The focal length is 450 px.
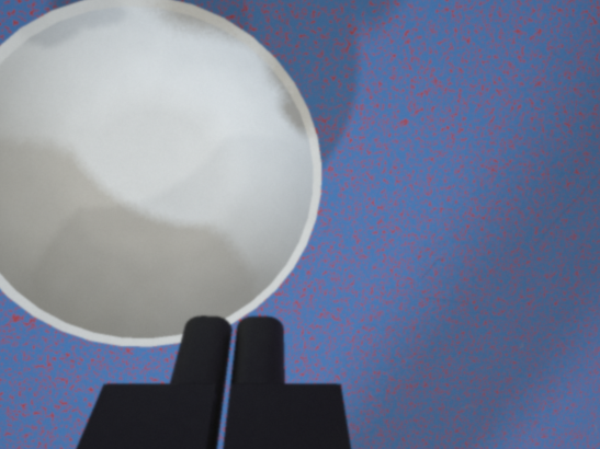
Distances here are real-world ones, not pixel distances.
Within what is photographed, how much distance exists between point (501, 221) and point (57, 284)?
19.4 centimetres

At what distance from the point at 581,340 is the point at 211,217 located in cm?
22.0

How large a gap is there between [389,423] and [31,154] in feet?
0.670

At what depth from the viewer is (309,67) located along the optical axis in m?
0.176

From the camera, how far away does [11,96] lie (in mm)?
131

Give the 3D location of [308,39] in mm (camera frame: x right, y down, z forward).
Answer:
(3, -71, 173)

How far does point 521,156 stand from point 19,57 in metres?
0.205

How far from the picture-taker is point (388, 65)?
185 millimetres

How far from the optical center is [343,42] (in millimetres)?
177

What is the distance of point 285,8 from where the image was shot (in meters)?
0.167

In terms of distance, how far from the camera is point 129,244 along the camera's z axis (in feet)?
0.558

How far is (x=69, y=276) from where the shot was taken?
0.506 ft

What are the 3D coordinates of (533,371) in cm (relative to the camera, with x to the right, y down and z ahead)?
(12.8, 8.1, 25.6)

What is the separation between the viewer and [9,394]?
0.176 meters
